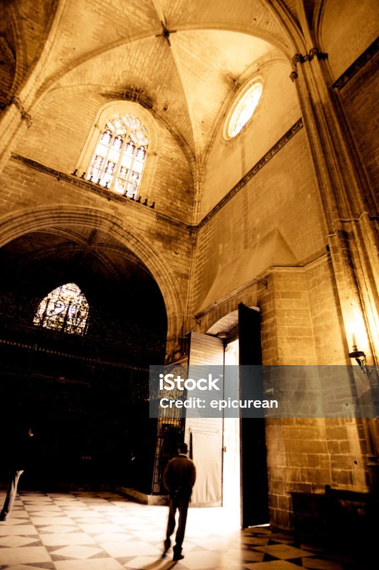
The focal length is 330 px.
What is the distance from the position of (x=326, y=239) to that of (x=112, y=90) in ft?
36.0

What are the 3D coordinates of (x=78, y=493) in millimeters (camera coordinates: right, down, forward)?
(-3057, 5761, 9248)

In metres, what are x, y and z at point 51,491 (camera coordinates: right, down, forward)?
(-3.94, 5.88, 9.55)

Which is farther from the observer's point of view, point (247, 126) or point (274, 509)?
point (247, 126)

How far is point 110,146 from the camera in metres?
12.3

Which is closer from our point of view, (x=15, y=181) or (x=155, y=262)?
(x=15, y=181)

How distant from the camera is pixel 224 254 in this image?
9.90 meters

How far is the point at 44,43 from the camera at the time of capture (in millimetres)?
10364

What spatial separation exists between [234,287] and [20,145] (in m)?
7.95

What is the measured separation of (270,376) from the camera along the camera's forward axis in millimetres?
6236

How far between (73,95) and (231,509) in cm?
1405

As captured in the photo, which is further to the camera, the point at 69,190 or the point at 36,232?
the point at 36,232

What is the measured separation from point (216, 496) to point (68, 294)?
1037 cm

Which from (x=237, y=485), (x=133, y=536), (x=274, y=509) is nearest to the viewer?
(x=133, y=536)

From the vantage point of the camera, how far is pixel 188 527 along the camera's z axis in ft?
17.3

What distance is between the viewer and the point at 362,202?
5.66 meters

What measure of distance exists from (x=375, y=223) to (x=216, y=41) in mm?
10271

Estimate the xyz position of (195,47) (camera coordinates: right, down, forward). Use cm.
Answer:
(23, -893, 1199)

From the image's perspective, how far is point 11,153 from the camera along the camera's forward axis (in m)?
9.48

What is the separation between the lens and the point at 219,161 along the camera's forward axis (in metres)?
12.4

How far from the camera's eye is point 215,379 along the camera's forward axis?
9080 mm

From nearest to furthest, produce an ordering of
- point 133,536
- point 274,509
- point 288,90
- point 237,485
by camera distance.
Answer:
point 133,536, point 274,509, point 288,90, point 237,485

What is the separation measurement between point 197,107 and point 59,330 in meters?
10.9
